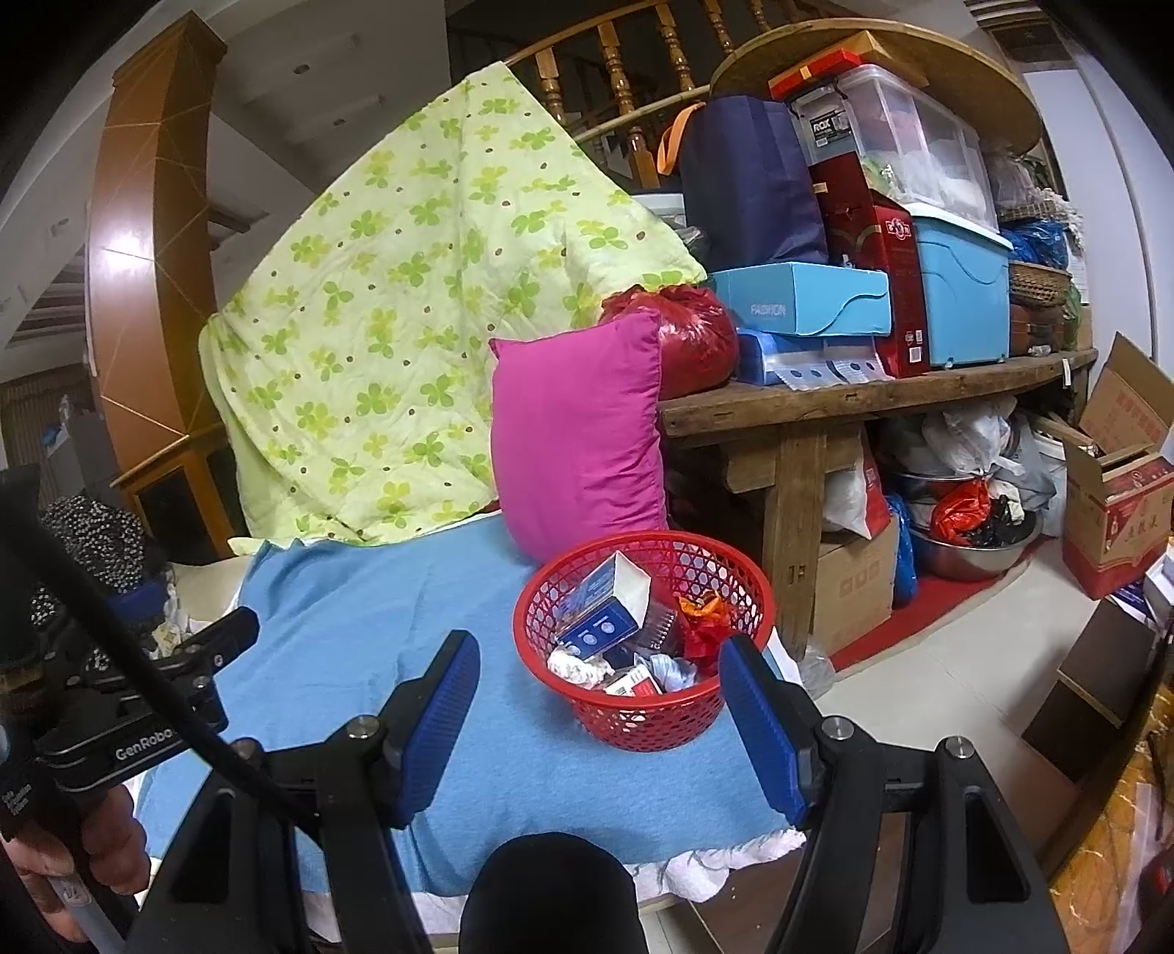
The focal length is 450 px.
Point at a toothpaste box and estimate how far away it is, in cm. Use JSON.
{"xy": [605, 607], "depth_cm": 37.0}
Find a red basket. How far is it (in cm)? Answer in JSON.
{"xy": [695, 564], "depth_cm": 49.6}
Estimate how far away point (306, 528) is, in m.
1.121
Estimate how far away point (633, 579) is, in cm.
39.1
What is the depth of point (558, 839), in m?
0.315
